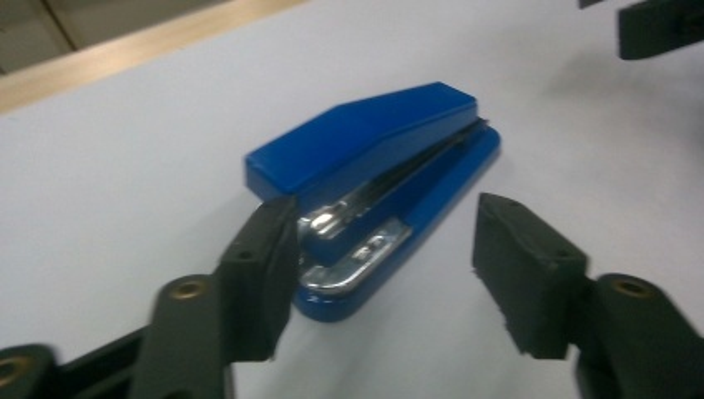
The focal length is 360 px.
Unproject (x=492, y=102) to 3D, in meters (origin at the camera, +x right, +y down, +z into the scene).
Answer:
(0.087, -0.061, 0.223)

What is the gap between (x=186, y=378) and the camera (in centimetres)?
4.7

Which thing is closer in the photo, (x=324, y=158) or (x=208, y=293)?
(x=208, y=293)

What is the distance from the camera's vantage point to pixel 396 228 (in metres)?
0.14

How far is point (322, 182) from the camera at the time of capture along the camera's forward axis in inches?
4.17

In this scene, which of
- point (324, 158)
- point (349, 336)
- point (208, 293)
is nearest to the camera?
point (208, 293)

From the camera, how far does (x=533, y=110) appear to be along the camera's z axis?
8.58 inches

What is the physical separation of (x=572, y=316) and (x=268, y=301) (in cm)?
6.0

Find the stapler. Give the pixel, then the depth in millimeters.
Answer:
[391, 142], 126 millimeters

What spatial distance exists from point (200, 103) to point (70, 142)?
0.237ft

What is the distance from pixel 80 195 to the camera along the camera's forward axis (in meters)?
0.17

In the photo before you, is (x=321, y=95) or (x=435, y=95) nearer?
(x=435, y=95)

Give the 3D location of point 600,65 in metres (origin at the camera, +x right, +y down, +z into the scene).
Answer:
(0.174, -0.094, 0.251)

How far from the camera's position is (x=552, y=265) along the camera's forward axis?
0.225 feet

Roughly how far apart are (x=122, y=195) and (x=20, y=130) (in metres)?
0.09

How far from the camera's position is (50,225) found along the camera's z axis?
0.16 m

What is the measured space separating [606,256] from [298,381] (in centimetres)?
13.6

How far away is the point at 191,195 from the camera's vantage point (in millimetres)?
174
